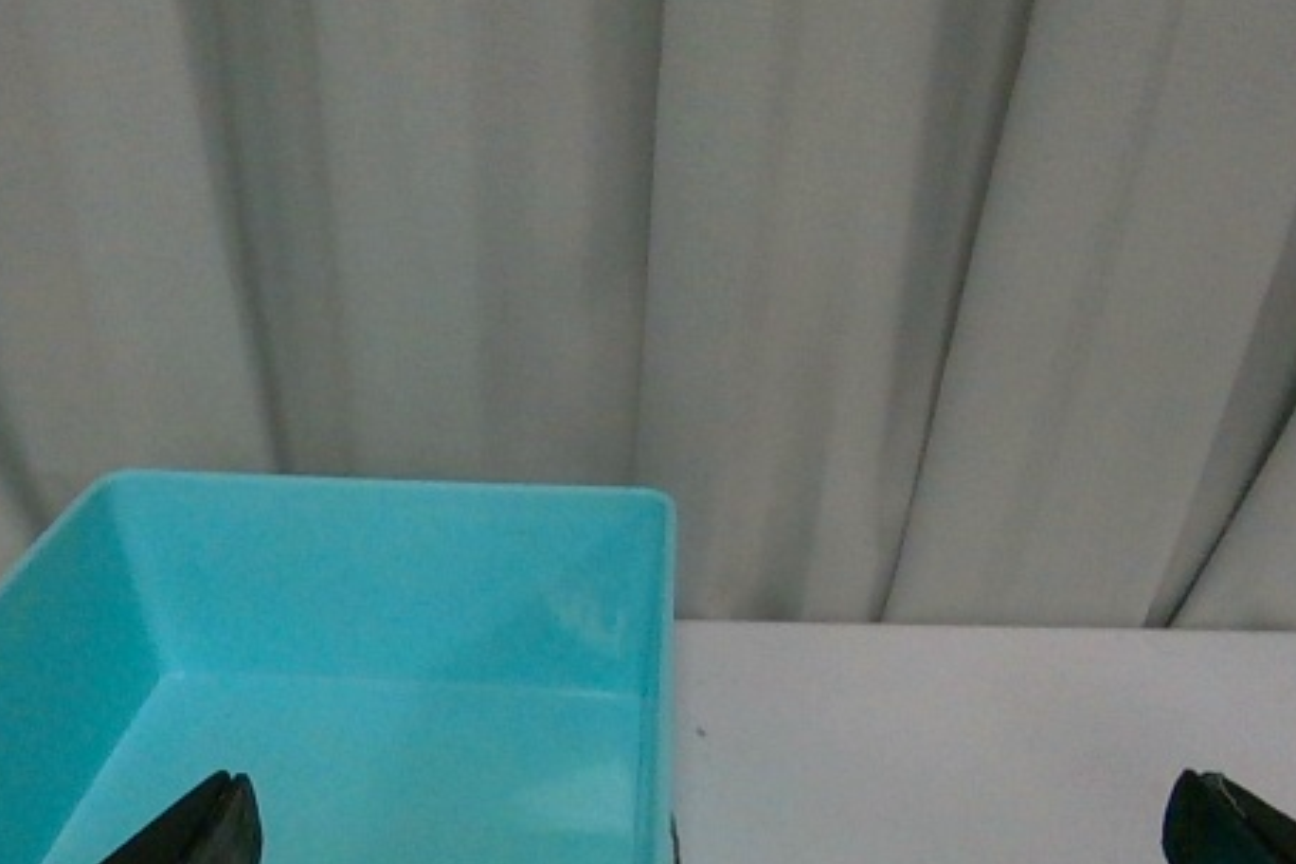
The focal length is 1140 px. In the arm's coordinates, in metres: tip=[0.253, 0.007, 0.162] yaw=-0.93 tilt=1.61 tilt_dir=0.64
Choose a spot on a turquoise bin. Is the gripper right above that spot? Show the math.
Turquoise bin: pixel (370, 785)
Going straight down, the gripper lands: below the image
Offset right in the image ~ -0.092 m
Offset up in the image ~ 0.280 m
Image right, in the arm's axes = (cos(yaw), sin(yaw)) = (cos(-0.93), sin(-0.93)) = (0.598, -0.802)
Image up, in the arm's axes = (-sin(yaw), cos(yaw)) = (0.802, 0.598)
Move = offset right * image right + offset up * image up = -0.092 * (0.598, -0.802) + 0.280 * (0.802, 0.598) = (0.170, 0.241) m
Goal = tip + move = (0.253, 0.007) + (0.170, 0.241) = (0.423, 0.248) m
Distance to move = sqrt(0.170**2 + 0.241**2) = 0.295 m
Lined up (within 0.02 m)? 0.295 >= 0.02, so no
